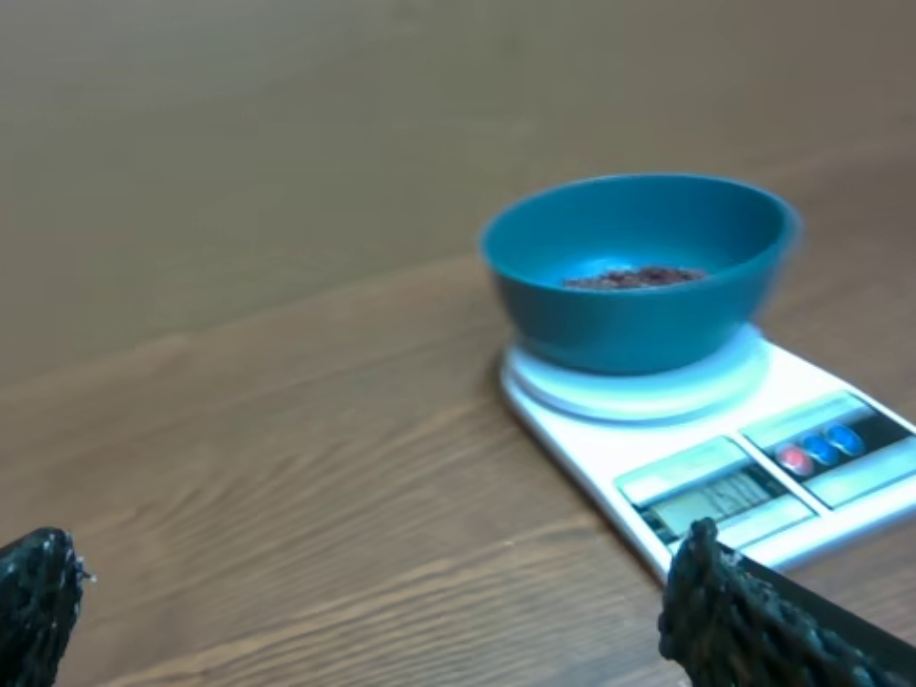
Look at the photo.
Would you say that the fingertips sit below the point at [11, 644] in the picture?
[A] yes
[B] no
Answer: [B]
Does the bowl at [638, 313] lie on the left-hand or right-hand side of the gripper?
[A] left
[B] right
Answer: [B]
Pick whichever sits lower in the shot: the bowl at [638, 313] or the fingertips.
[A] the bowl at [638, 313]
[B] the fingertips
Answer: [B]
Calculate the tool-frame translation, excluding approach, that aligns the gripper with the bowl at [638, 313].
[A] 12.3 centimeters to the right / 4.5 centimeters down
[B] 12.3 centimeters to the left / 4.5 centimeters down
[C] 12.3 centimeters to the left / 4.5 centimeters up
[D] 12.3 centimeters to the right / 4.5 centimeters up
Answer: [A]
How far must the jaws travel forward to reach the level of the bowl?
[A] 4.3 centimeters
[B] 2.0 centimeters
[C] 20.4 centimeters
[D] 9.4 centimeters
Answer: [C]
